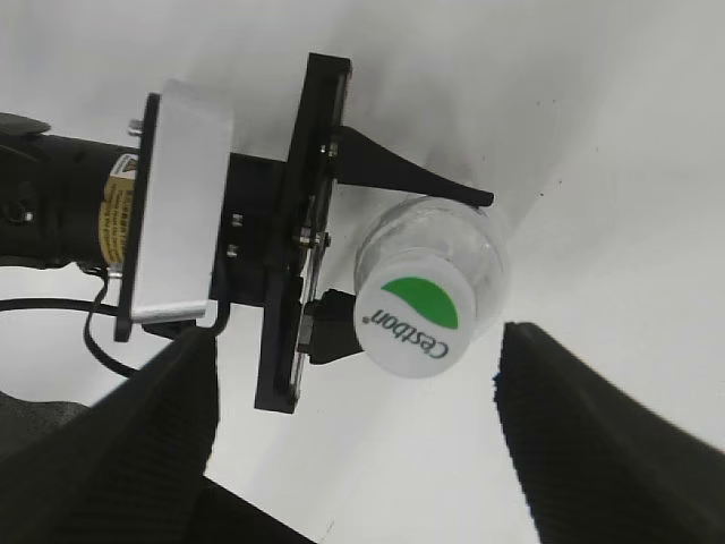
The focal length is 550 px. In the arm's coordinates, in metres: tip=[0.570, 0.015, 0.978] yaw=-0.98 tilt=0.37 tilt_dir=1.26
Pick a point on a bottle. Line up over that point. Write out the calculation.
Bottle: at (432, 263)
Going straight down, the gripper lands at: (380, 334)
Offset right in the image ≈ 0.013 m
Offset up in the image ≈ 0.019 m
Image right, in the arm's axes = (cos(yaw), sin(yaw)) = (cos(-0.98), sin(-0.98)) = (0.557, -0.830)
Image up, in the arm's axes = (-sin(yaw), cos(yaw)) = (0.830, 0.557)
Move = offset right × image right + offset up × image up = 0.013 × (0.557, -0.830) + 0.019 × (0.830, 0.557) = (0.023, 0.000) m
New position = tip + move = (0.570, 0.015) + (0.023, 0.000) = (0.593, 0.015) m
Distance to move = √(0.023² + 0.000²) = 0.023 m
Already lined up (within 0.02 m)? 0.023 ≥ 0.02, so no
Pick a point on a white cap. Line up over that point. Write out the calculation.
White cap: at (416, 303)
Going straight down, the gripper lands at: (380, 334)
Offset right in the image ≈ 0.010 m
Offset up in the image ≈ 0.009 m
Image right, in the arm's axes = (cos(yaw), sin(yaw)) = (cos(-0.98), sin(-0.98)) = (0.557, -0.830)
Image up, in the arm's axes = (-sin(yaw), cos(yaw)) = (0.830, 0.557)
Move = offset right × image right + offset up × image up = 0.010 × (0.557, -0.830) + 0.009 × (0.830, 0.557) = (0.013, -0.003) m
New position = tip + move = (0.570, 0.015) + (0.013, -0.003) = (0.583, 0.012) m
Distance to move = √(0.013² + (-0.003)²) = 0.013 m
Already lined up (within 0.02 m)? 0.013 < 0.02, so yes
